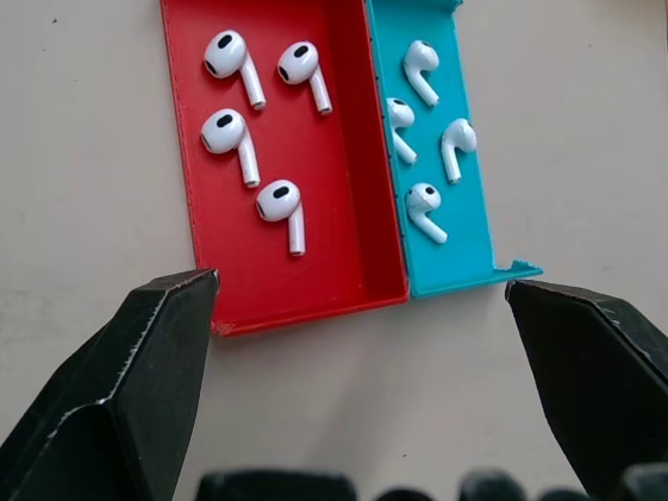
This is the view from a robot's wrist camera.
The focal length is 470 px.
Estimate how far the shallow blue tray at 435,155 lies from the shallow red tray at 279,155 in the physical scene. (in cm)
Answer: 8.1
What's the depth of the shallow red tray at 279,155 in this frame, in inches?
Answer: 7.7
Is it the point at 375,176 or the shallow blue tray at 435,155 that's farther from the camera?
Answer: shallow blue tray at 435,155
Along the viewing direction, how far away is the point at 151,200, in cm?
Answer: 17.6
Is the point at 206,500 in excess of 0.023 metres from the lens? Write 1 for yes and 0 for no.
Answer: 1
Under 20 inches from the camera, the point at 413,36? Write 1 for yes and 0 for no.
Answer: 1
